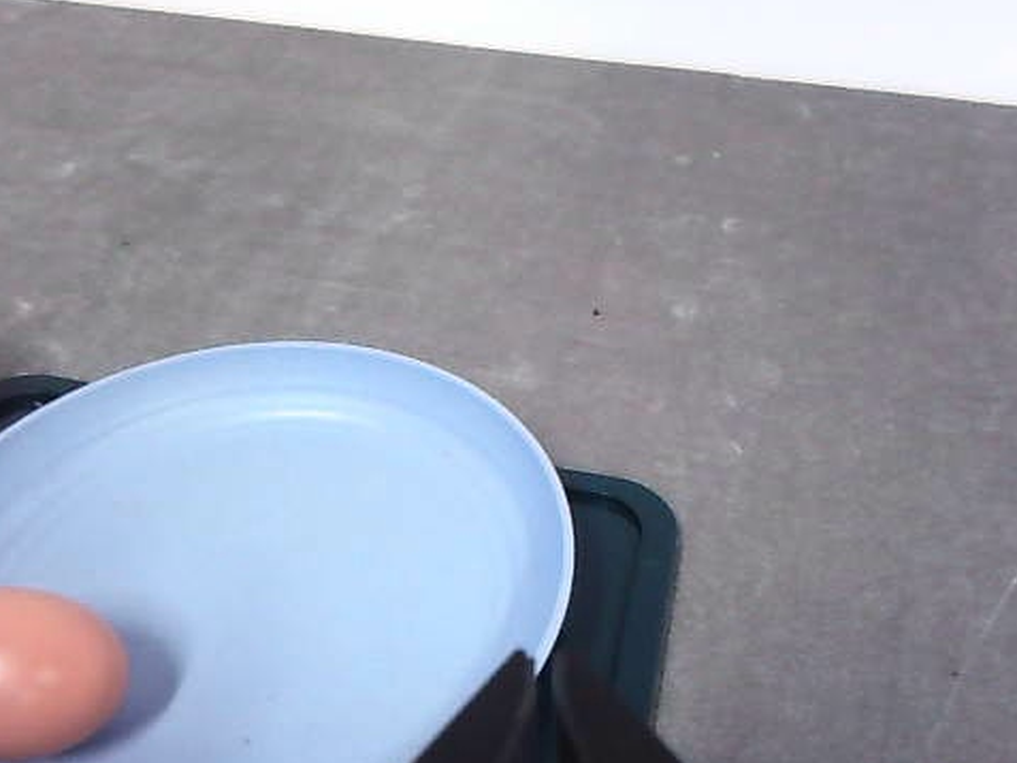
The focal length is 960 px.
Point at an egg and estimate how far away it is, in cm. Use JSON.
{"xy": [9, 674], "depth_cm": 23.8}
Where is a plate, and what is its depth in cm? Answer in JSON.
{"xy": [312, 557], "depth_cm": 30.8}
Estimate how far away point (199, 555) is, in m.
0.31
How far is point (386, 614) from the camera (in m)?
0.29
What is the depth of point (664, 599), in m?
0.30
